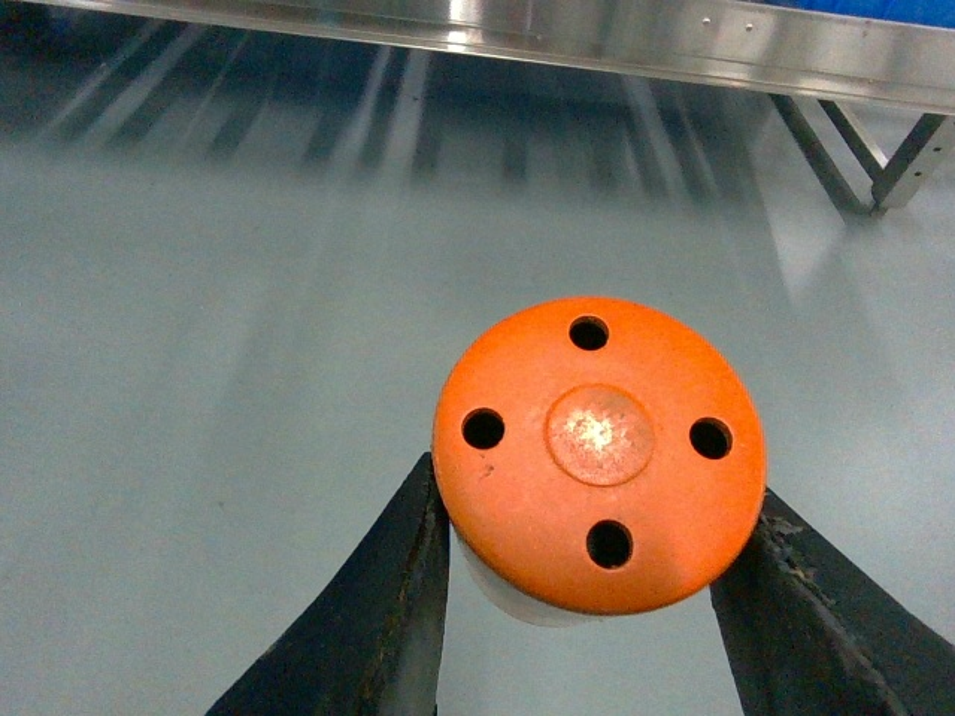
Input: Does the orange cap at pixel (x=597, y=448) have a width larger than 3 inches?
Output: No
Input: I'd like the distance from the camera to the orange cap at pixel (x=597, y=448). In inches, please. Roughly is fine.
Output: Looks like 3 inches.
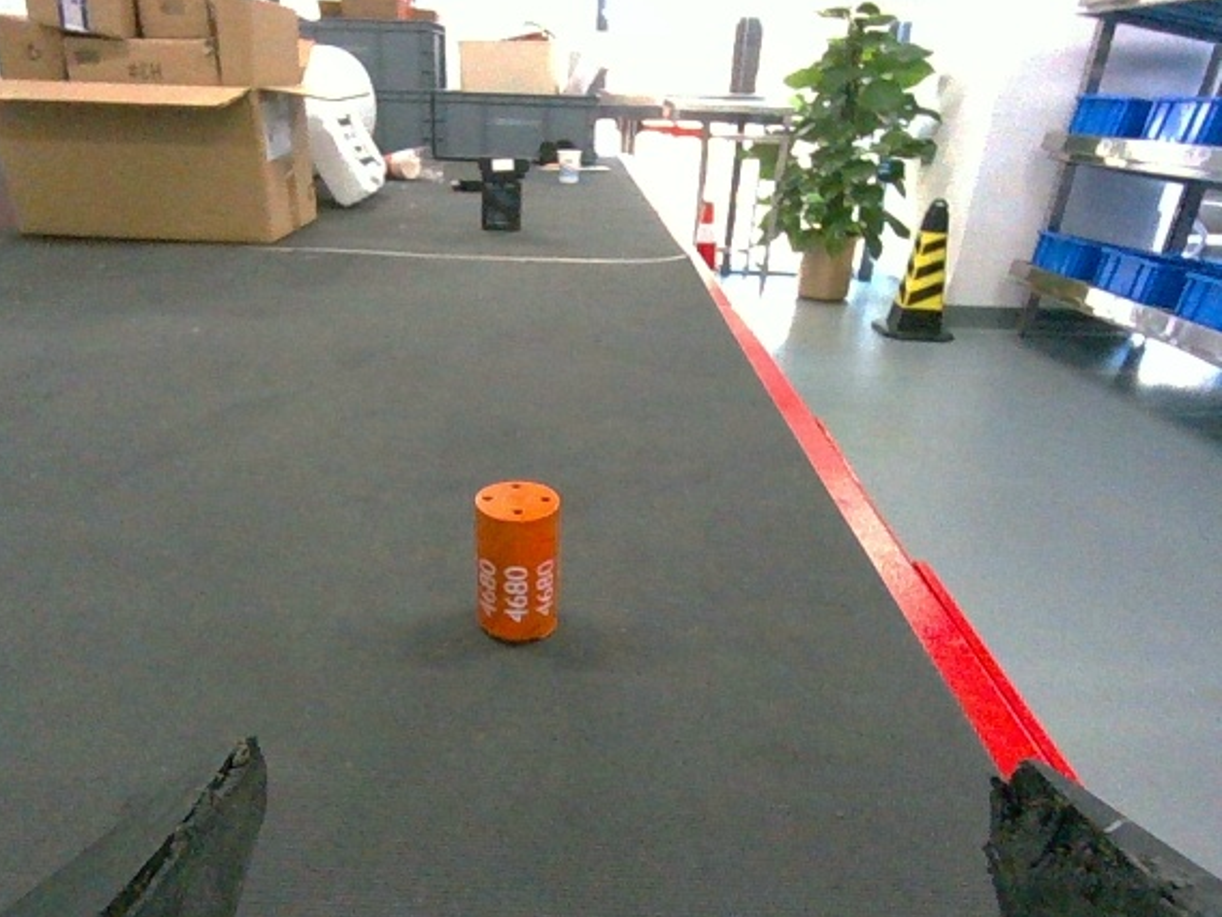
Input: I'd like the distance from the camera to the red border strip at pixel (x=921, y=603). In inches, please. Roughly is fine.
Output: Looks like 21 inches.
